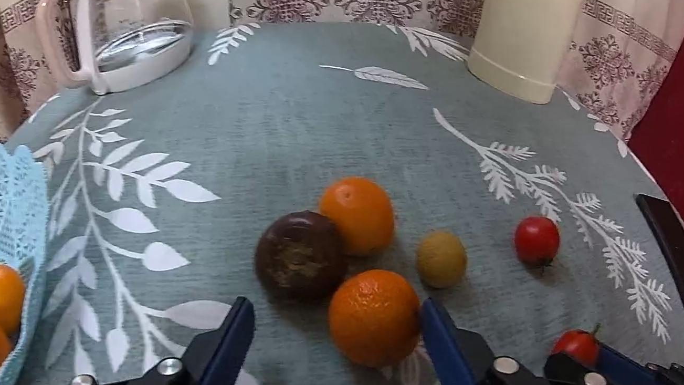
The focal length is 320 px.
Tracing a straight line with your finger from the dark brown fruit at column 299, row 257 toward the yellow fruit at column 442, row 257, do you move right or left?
right
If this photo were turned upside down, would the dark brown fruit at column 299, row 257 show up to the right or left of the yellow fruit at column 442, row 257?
right
